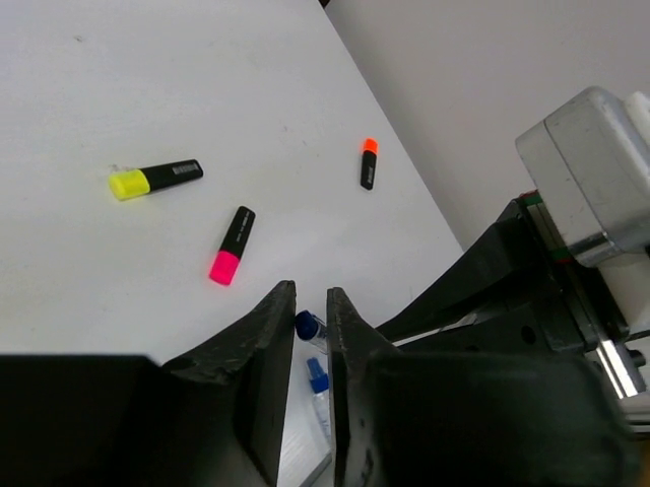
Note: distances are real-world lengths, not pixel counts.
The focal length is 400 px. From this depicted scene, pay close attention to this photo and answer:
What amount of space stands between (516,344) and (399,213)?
0.576 metres

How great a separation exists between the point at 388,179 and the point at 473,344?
593 millimetres

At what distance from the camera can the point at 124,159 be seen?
0.429 meters

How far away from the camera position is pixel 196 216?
0.459 m

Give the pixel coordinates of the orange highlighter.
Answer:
(368,162)

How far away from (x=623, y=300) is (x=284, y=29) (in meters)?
0.723

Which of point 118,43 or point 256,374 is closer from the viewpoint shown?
point 256,374

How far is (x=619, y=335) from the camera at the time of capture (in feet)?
0.449

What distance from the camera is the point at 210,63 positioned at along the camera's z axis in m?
0.562

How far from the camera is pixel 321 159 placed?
636mm

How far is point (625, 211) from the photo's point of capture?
95mm

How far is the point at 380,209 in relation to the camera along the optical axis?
2.253ft

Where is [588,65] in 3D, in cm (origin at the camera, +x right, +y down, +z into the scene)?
(41.3, -28.5, 61.9)

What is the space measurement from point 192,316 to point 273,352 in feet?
1.135

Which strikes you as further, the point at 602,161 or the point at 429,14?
the point at 429,14

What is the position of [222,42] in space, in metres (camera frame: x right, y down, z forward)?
(-0.154, -0.308, 0.595)

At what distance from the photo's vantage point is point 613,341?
0.460 ft

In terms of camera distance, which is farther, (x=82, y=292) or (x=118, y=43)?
(x=118, y=43)
